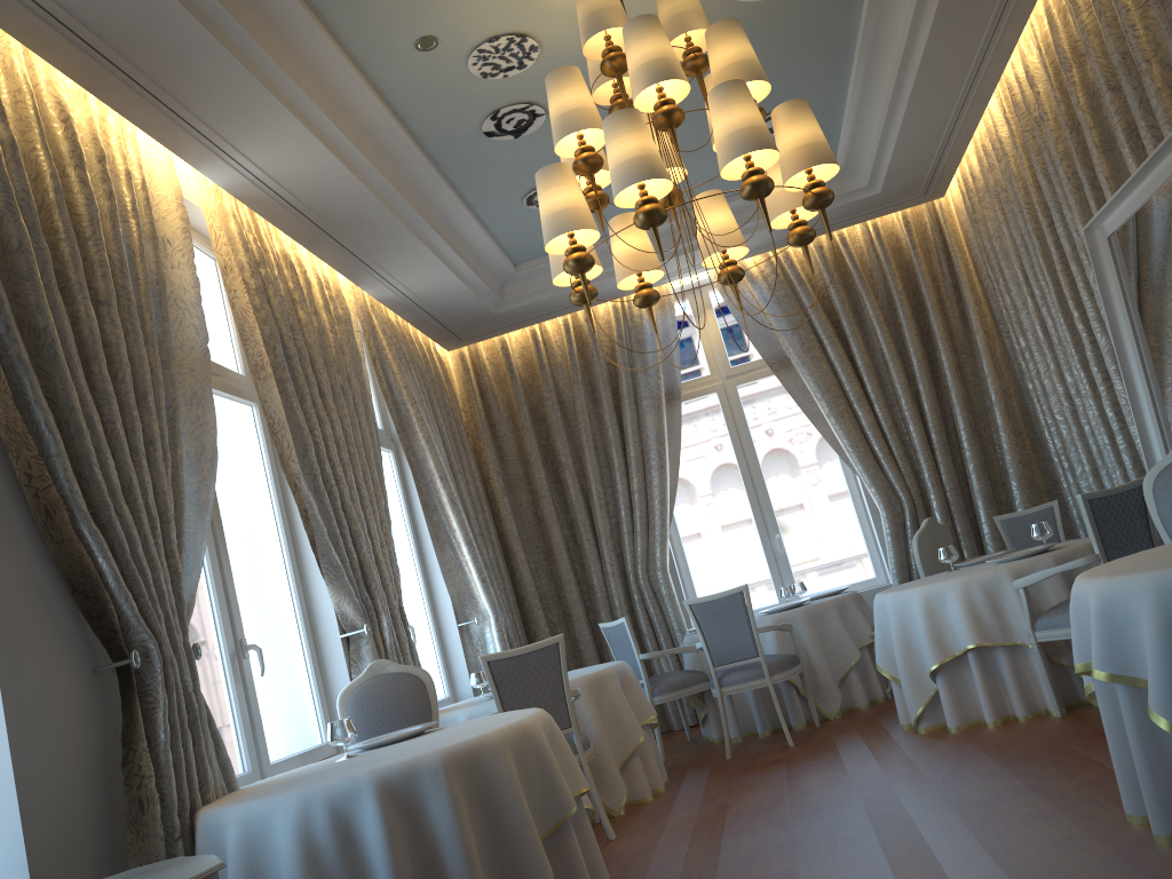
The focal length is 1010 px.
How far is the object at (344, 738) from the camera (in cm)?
436.2
